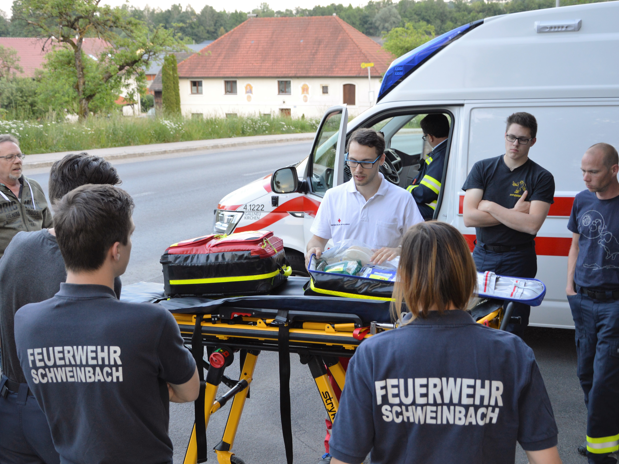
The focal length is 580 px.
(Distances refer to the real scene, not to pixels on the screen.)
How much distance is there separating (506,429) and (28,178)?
4.46 metres

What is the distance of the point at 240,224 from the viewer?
5.74m

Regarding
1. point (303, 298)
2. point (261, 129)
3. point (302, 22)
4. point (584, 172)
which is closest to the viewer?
point (303, 298)

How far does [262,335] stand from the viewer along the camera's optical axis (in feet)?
9.37

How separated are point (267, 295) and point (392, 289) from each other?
2.11 feet

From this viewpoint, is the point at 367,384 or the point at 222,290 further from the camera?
the point at 222,290

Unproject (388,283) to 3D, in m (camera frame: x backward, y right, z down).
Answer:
(-2.91, 0.40, 0.26)

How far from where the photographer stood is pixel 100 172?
256 cm

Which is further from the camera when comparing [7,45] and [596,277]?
[7,45]

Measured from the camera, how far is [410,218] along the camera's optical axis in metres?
3.76

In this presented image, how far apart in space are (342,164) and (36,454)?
324cm

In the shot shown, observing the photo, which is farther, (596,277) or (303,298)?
(596,277)

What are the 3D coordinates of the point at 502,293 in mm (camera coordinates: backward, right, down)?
(-2786, 938, 300)

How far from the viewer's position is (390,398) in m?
1.61

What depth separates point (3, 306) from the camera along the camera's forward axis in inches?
93.0

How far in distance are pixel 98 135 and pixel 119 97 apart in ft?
49.4

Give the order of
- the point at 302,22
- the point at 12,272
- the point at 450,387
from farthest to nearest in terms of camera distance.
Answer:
the point at 302,22, the point at 12,272, the point at 450,387

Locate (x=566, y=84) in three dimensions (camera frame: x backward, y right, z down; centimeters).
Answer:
(-446, 200, -115)

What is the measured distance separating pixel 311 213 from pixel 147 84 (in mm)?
42997

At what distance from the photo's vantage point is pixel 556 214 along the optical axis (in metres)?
4.57

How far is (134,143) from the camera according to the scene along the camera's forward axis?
24296 mm

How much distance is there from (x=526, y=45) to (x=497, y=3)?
49.2 m

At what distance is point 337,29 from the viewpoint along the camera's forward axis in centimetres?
5432
